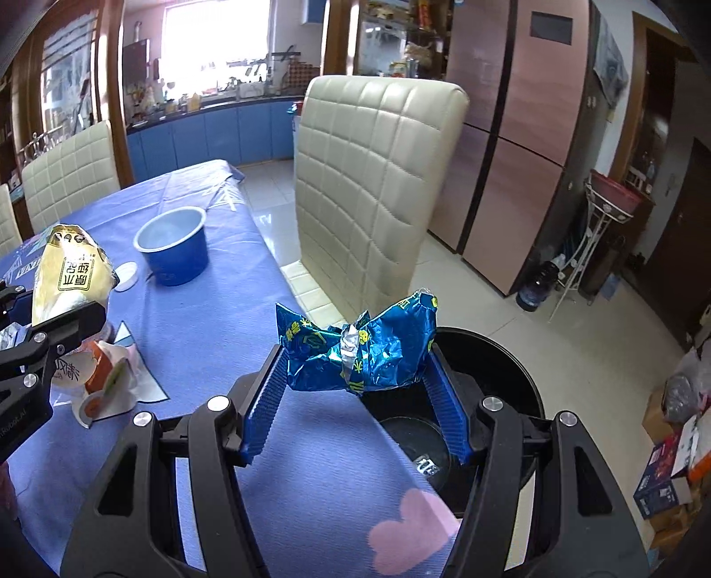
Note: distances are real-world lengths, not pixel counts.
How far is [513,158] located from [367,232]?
1.11 m

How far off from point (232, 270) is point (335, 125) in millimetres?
338

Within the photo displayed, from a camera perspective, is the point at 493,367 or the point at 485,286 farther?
the point at 485,286

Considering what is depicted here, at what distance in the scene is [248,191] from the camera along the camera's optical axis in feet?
7.30

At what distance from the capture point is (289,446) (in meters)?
0.15

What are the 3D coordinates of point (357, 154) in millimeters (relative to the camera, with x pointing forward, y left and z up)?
(408, -6, 210)

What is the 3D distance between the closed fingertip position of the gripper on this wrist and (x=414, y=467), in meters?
0.10

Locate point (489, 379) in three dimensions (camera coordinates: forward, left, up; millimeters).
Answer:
(314, -178, -124)

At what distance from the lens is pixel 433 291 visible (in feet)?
4.59

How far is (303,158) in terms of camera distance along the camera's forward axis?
0.55 meters

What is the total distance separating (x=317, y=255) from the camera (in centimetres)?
64.4

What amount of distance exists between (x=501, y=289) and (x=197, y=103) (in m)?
3.45

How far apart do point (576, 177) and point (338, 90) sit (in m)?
1.29

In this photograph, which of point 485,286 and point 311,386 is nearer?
point 311,386

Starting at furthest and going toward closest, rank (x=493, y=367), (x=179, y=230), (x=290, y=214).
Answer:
(x=290, y=214) > (x=493, y=367) > (x=179, y=230)

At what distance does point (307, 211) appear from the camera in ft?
1.99

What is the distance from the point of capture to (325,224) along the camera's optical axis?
56.1 centimetres

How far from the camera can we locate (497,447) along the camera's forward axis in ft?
0.18

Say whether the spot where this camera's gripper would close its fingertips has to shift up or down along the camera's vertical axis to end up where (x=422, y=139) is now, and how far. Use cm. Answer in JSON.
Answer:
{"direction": "up", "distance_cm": 20.7}

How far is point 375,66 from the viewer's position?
1549 millimetres

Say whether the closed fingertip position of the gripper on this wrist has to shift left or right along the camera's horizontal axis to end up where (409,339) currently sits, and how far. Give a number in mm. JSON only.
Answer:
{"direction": "right", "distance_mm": 21}

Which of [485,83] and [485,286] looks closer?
[485,83]

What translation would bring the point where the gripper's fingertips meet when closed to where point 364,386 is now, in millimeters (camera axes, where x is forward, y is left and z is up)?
(-23, -3, -4)

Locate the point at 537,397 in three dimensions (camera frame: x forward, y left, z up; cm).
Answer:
(24.3, -21.0, -12.8)

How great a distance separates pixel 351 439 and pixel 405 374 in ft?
0.28

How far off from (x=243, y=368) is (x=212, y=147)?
121.01 inches

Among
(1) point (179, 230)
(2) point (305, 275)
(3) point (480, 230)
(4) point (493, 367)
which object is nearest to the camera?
(1) point (179, 230)
